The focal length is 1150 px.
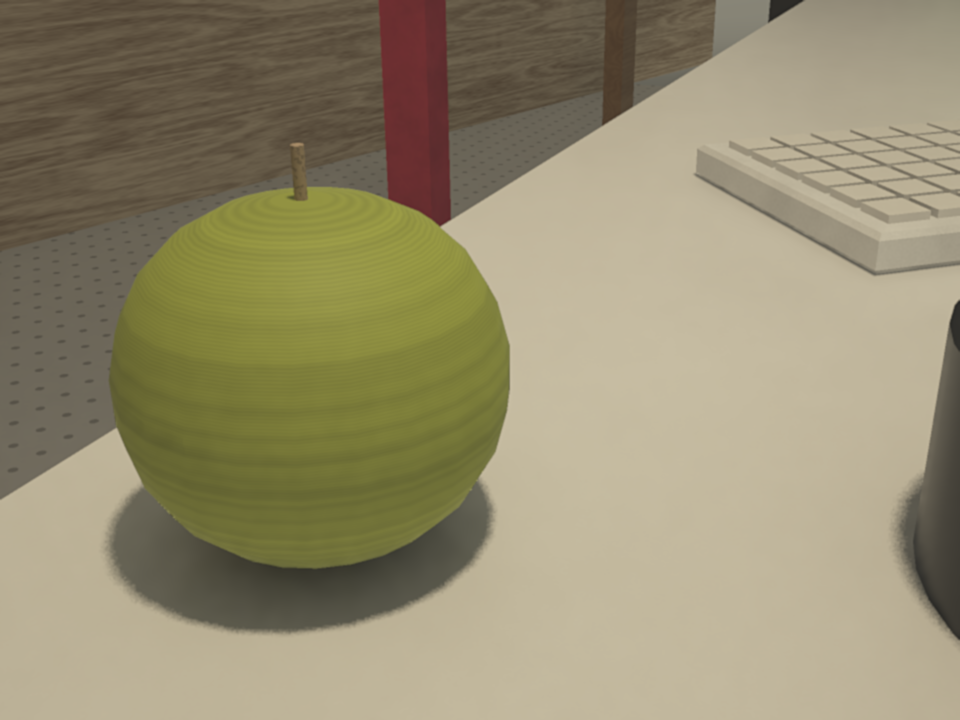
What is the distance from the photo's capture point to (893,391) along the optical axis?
0.297 m

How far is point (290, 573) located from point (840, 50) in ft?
2.167

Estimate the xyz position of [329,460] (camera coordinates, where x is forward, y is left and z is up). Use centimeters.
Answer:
(19.2, 2.5, -1.7)

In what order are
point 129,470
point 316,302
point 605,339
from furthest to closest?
point 605,339, point 129,470, point 316,302

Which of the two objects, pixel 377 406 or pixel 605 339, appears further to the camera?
pixel 605 339

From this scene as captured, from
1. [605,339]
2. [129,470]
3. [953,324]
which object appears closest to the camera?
[953,324]

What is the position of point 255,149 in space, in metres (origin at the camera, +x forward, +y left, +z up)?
(3.252, 0.634, 0.594)

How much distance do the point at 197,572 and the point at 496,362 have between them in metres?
0.073

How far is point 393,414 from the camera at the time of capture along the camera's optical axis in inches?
7.64

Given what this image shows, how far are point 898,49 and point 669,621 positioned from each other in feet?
2.176

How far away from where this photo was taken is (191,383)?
19.2 cm

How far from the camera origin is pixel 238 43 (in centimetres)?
311.5

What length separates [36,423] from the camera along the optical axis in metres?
1.932

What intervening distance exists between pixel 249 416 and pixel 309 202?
0.144ft

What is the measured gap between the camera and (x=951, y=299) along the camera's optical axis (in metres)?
0.355

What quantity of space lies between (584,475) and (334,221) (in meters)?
0.090

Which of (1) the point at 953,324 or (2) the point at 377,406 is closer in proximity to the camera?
(2) the point at 377,406

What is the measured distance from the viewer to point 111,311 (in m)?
2.393

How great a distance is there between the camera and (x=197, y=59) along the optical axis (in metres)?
3.032

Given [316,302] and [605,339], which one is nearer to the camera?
[316,302]

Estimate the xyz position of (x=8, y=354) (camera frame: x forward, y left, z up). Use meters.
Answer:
(2.197, 0.899, 0.010)

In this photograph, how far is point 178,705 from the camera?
192 millimetres
